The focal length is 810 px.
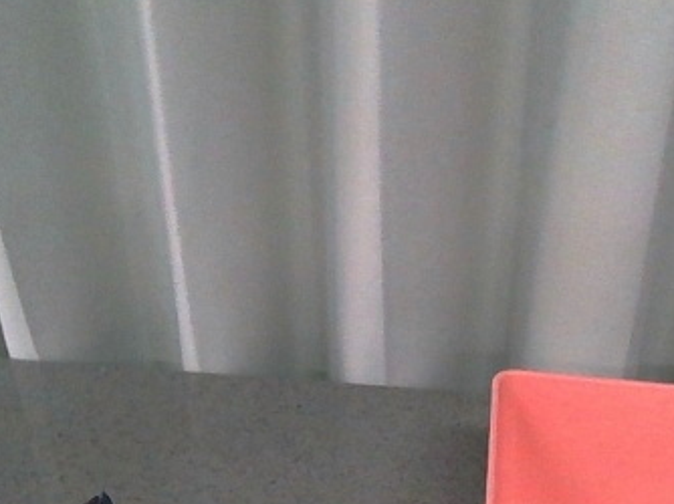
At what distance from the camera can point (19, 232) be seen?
26.78 inches

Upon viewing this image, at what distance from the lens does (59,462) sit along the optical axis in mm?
585

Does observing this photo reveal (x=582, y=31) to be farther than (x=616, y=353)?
No

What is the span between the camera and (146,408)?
2.114 feet

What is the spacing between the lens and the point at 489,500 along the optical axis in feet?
1.251

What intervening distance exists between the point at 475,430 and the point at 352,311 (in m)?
0.141

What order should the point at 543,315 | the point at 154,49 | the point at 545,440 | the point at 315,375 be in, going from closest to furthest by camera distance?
the point at 545,440 < the point at 154,49 < the point at 543,315 < the point at 315,375

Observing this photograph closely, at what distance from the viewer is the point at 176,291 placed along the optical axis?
2.218 ft

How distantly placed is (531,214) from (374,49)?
17.8cm

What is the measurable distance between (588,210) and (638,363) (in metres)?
0.159

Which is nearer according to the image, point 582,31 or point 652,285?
point 582,31

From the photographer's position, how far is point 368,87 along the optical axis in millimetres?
580

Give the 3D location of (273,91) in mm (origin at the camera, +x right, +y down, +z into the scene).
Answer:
(-47, -120, 627)

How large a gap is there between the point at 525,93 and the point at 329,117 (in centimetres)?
14.6

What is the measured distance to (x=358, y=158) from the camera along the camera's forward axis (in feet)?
1.984

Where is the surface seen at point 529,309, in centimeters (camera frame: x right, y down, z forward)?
(15.9, 4.8, 65.5)

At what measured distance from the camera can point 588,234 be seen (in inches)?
23.91

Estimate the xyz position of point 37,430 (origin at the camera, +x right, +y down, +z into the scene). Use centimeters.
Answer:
(-23.3, 13.9, 62.3)

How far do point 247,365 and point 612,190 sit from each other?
1.124 feet

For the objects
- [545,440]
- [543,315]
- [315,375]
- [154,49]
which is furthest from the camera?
[315,375]

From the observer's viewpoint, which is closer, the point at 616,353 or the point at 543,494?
the point at 543,494

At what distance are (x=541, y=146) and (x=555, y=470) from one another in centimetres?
24.1

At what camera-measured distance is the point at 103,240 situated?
2.335 feet
